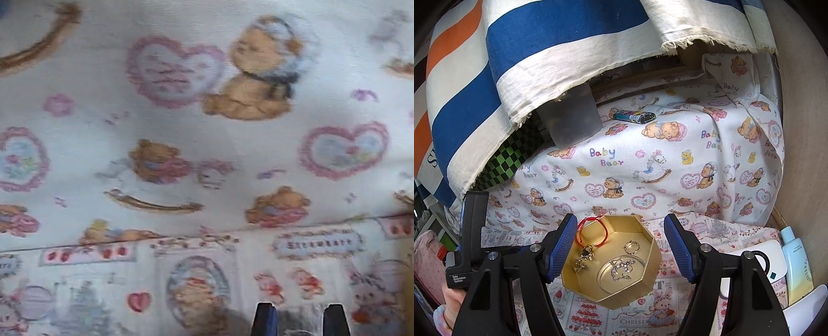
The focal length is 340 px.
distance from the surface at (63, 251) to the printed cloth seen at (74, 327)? About 1.6 inches, straight-line.
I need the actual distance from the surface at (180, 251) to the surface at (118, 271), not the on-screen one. Straight line: 1.2 inches.
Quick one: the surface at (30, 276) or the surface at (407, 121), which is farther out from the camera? My answer is the surface at (30, 276).
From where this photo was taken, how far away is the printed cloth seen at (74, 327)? Approximately 5.2 inches.
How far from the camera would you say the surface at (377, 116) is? It's roughly 4.5 inches from the lens.
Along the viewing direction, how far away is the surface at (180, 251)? Approximately 6.1 inches.
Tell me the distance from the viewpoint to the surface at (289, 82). I'd estimate 4.1 inches.
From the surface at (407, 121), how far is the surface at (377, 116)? Roughly 0.6 inches.
